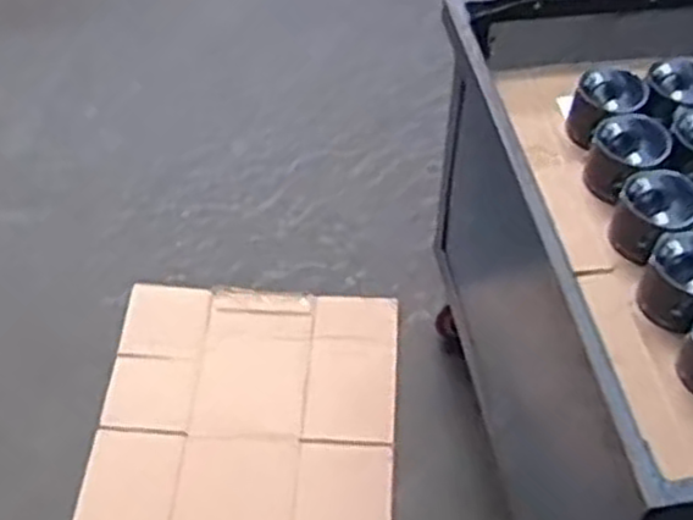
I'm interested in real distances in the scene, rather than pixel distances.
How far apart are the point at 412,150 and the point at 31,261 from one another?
2.788 feet

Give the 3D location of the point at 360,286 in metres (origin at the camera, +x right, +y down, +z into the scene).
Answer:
(0.027, 0.052, 1.735)

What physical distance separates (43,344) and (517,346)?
0.89 metres

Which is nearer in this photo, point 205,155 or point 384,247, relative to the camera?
point 384,247

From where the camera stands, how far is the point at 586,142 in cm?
115.7

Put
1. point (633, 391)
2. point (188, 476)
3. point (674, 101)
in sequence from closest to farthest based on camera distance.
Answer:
point (633, 391), point (674, 101), point (188, 476)

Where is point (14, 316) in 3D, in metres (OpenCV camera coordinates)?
(-0.635, 0.108, 1.661)

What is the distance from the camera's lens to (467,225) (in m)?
1.37

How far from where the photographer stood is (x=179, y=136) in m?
2.02

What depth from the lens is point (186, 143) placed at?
201.9 cm

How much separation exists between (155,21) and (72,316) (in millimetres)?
842

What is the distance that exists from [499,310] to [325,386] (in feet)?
1.33

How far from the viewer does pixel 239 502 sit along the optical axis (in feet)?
4.67

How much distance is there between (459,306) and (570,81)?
1.345 ft

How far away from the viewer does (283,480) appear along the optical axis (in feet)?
4.77

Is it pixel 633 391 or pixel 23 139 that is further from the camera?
pixel 23 139

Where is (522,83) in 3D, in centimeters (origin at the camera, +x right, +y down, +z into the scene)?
(23.7, -23.8, 120.6)

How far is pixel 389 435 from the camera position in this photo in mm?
1499

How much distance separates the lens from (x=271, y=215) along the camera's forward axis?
6.001ft

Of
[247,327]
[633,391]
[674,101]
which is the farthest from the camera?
[247,327]

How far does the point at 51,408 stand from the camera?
5.061 ft

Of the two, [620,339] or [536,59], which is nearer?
[620,339]

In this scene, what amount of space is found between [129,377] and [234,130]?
0.69m
